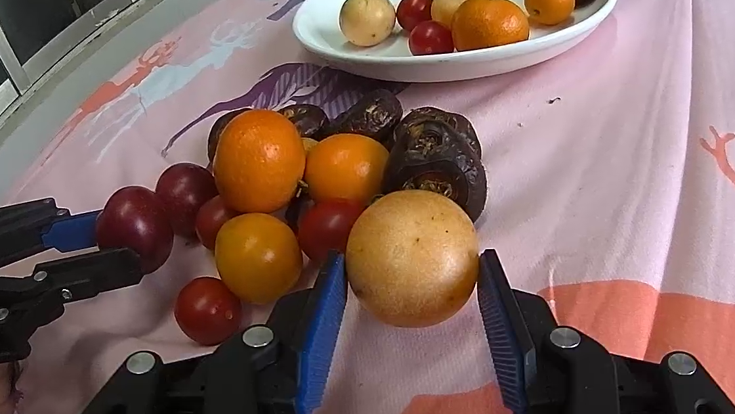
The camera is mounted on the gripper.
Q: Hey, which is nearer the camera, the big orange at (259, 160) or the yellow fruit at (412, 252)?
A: the yellow fruit
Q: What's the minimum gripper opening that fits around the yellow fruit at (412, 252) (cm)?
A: 4.0 centimetres
